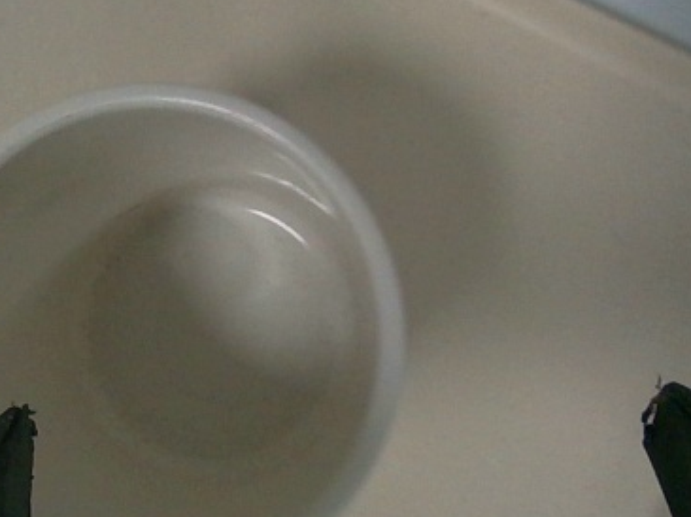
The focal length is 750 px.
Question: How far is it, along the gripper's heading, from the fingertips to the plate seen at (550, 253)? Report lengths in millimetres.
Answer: Approximately 103 mm.

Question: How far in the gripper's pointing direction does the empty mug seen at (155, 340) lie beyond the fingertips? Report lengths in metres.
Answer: Approximately 0.099 m.

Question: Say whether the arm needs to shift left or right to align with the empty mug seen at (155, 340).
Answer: Left.

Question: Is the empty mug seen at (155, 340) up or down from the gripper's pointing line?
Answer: Down.

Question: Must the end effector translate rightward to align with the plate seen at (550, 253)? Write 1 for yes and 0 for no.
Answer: 1

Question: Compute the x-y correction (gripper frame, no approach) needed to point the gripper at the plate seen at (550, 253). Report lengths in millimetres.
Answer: Right 75 mm, down 37 mm.

